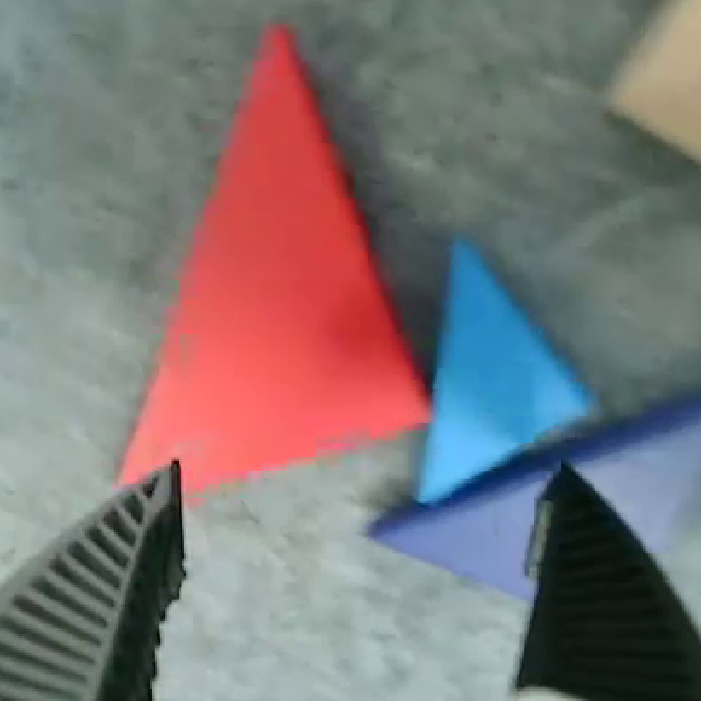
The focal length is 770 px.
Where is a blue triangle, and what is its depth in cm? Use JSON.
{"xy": [492, 381], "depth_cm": 13.7}
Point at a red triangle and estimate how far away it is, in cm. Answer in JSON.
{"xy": [278, 321], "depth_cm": 14.4}
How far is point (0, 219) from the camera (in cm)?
16.1
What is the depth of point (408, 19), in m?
0.13
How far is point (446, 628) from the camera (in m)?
0.17
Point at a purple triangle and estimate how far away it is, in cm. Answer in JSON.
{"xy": [645, 463], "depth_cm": 13.7}
